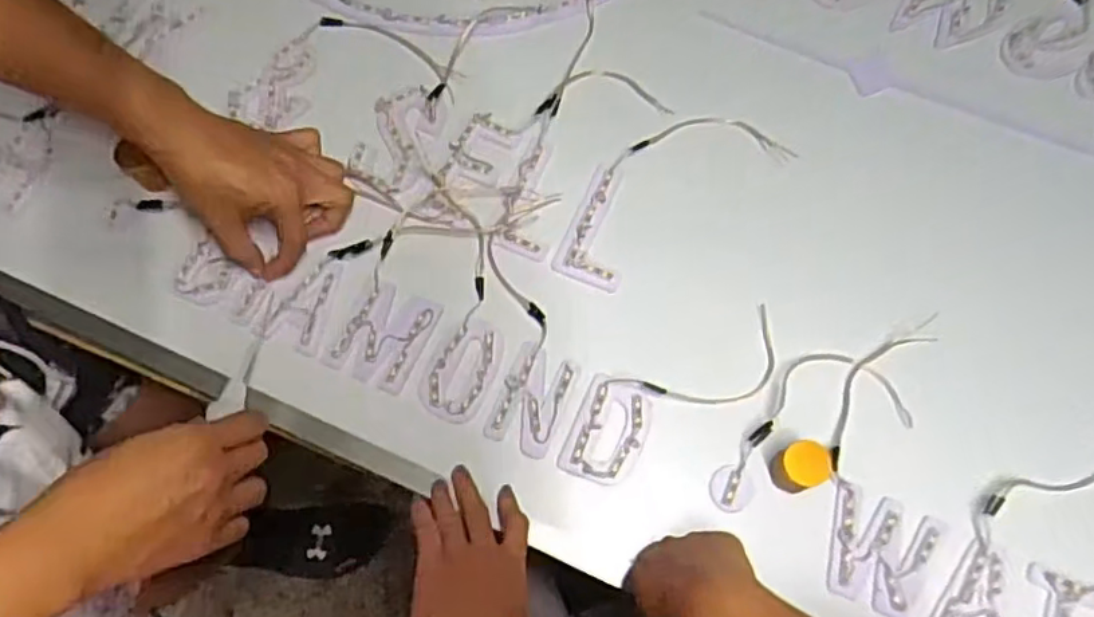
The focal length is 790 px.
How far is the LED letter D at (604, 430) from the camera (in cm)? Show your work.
Endpoints: (632, 379), (588, 480)
Physical span ≈ 8.5 cm
Span in pixels = sqrt((632 - 588)^2 + (480 - 379)^2) = 110 px
Distance = focal length * physical span / span in pixels = 790 * 8.5 / 110 = 61.0 cm
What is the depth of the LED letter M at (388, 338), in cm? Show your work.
Endpoints: (412, 295), (365, 382)
Physical span ≈ 7.9 cm
Span in pixels = sqrt((412 - 365)^2 + (382 - 295)^2) = 99 px
Distance = focal length * physical span / span in pixels = 790 * 7.9 / 99 = 63.0 cm
